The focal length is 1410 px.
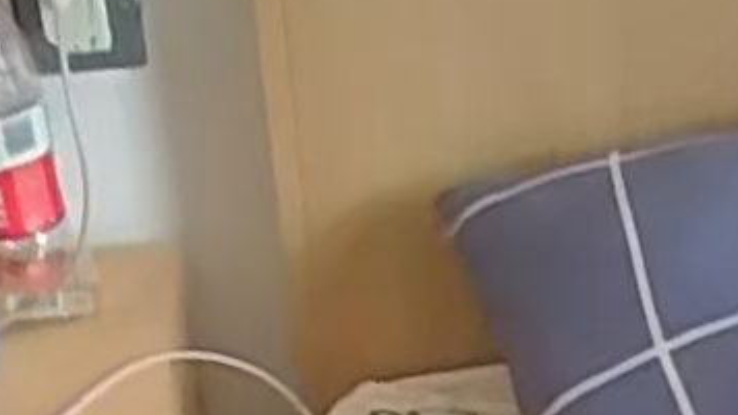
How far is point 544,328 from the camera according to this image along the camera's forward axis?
2.921 feet

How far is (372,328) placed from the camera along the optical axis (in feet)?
3.707

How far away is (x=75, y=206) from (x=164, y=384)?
22.9cm

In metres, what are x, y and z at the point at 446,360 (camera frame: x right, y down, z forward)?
(0.062, 0.122, 1.136)

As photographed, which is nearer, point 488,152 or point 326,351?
point 326,351

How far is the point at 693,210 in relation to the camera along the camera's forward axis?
2.725 ft

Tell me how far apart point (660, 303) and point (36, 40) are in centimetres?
46.6

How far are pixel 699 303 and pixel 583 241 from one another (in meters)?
0.077

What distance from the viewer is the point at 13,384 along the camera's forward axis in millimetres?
949

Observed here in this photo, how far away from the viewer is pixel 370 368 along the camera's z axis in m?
1.162

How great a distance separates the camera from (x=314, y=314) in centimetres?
113.8

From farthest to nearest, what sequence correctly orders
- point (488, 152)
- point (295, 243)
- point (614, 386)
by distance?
point (488, 152), point (295, 243), point (614, 386)

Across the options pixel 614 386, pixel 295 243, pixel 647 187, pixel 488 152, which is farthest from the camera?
pixel 488 152

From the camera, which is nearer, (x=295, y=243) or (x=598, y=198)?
(x=598, y=198)

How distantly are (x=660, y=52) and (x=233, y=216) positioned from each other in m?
0.363

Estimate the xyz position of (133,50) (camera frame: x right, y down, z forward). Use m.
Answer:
(-0.178, -0.119, 1.057)

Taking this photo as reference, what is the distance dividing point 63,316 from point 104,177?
211mm

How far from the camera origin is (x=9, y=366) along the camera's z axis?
37.22 inches

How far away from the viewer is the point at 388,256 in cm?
106.4

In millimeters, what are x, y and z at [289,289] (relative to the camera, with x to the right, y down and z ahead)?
(-64, 66, 1129)

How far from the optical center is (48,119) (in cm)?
100.7

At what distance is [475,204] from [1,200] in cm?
35.1

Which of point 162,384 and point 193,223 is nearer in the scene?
point 162,384
